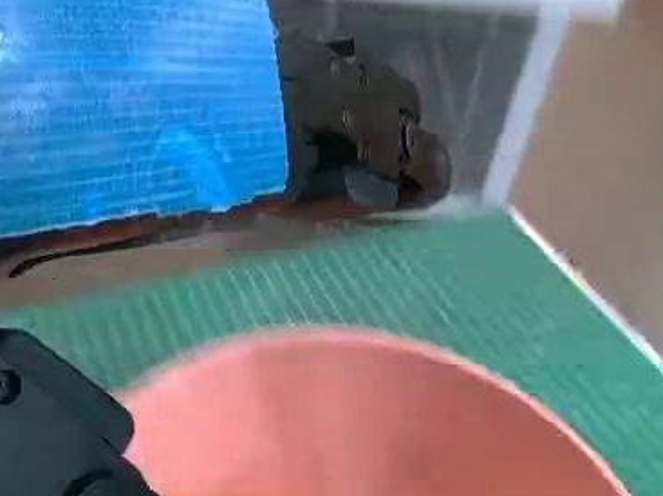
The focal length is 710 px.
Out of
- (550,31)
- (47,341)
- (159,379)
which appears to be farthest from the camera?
(550,31)

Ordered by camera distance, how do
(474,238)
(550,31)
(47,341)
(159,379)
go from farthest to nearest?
(550,31), (474,238), (47,341), (159,379)

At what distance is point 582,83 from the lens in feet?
7.507

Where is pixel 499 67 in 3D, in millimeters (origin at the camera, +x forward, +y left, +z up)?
(1217, -274, 295)

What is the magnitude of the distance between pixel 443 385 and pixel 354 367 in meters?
0.035

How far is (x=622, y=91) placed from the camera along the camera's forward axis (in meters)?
2.287

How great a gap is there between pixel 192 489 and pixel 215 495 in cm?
1.3

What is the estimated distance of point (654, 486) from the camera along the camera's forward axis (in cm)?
34.9

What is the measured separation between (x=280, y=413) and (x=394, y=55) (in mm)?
1022

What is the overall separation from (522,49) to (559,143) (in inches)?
34.13

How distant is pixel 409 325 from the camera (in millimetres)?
419

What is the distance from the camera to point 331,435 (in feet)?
0.934

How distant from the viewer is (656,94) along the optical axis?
2.290 m

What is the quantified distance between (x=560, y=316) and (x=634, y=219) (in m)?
1.466

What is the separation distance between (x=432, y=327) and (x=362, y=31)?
33.96 inches

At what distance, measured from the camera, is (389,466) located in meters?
0.288

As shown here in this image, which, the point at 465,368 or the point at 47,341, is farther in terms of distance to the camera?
the point at 47,341

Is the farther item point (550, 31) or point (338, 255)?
point (550, 31)

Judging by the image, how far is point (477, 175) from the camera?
135.7 centimetres

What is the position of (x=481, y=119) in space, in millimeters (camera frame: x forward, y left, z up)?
(1286, -260, 222)

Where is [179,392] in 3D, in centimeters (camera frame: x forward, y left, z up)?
(24.5, 5.4, -5.1)

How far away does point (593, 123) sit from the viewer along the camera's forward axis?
2.110 metres

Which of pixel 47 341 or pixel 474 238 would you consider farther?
pixel 474 238
